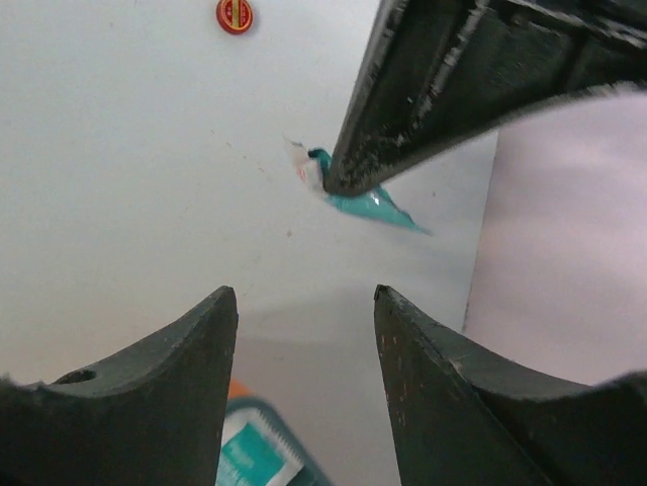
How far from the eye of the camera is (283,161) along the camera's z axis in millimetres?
344

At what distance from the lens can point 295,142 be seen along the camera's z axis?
349 mm

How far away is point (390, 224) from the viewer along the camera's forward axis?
417mm

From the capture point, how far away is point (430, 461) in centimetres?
8.1

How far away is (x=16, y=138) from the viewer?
243 millimetres

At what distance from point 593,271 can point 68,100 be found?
0.441 m

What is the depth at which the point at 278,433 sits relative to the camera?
22.0cm

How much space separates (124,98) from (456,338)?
262 millimetres

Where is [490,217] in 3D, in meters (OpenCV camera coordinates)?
(0.188, -0.029, 0.497)

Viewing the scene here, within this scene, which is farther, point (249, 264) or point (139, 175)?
point (249, 264)

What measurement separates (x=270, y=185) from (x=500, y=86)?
0.220 meters

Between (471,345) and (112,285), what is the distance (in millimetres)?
253

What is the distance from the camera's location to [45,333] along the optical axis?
26.1cm

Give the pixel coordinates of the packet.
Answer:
(369, 205)

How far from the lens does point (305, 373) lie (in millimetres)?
378

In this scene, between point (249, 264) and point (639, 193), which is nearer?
point (249, 264)

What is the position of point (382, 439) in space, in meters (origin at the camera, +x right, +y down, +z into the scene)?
(0.060, 0.200, 0.443)

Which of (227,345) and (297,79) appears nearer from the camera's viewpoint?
(227,345)
